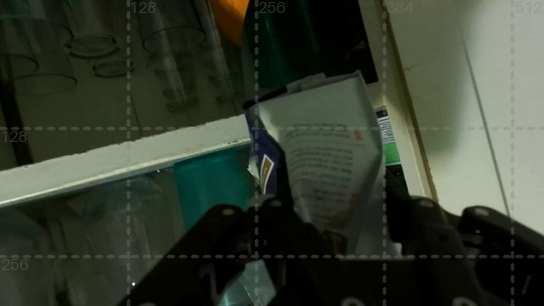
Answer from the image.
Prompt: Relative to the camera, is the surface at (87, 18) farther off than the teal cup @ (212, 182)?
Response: yes

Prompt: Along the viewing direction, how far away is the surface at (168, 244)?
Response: 36.7 centimeters

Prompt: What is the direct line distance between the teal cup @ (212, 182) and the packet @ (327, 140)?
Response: 17.8 centimeters

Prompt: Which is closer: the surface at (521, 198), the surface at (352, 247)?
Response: the surface at (352, 247)

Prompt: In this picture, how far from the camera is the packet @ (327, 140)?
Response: 16.1 centimeters

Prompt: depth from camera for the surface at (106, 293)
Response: 46.9 centimeters

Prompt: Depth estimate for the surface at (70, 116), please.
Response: 49.8 centimeters

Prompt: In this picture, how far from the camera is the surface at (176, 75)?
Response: 49.9 centimeters

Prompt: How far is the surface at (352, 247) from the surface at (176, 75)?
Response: 43.7 centimeters

